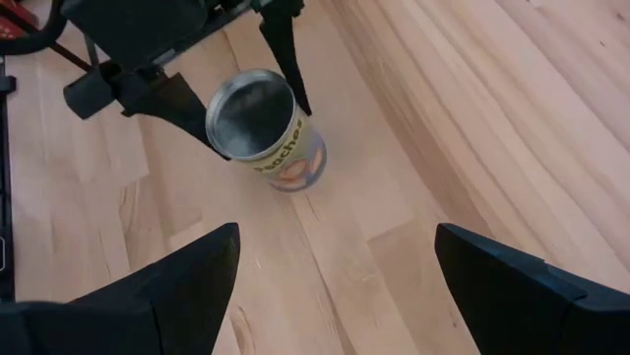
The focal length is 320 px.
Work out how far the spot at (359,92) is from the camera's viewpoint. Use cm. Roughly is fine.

approx. 31 centimeters

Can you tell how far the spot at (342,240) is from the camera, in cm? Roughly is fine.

approx. 28 centimeters

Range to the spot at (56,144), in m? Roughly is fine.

approx. 0.41 meters

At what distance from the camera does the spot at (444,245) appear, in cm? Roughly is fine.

approx. 10 centimeters

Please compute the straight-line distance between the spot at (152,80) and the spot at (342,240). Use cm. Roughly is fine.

approx. 19 centimeters

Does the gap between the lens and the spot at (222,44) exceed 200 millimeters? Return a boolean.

true

